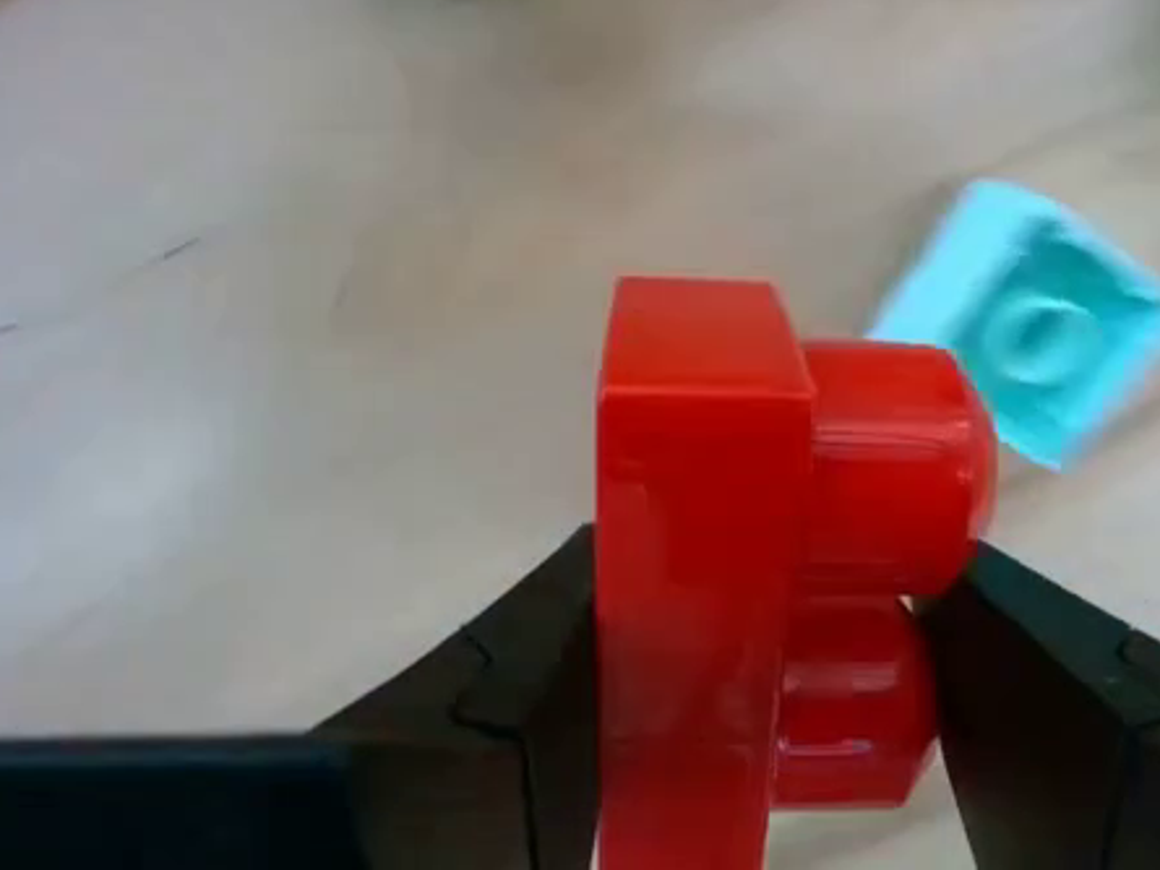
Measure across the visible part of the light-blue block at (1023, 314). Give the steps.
Actual span ≈ 3.9 cm
Edge pixels: (926, 237), (1126, 396)
Span in pixels = √((1126 − 926)² + (396 − 237)²) = 256 px
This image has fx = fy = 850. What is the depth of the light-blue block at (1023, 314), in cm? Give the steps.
Distance from the camera = focal length × actual span / span in pixels = 850 × 3.9 / 256 = 12.9 cm
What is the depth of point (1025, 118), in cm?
13.2
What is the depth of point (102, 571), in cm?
14.2
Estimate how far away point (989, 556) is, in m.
0.093
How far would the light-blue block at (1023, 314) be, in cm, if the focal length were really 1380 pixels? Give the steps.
Distance from the camera = focal length × actual span / span in pixels = 1380 × 3.9 / 256 = 21.0 cm
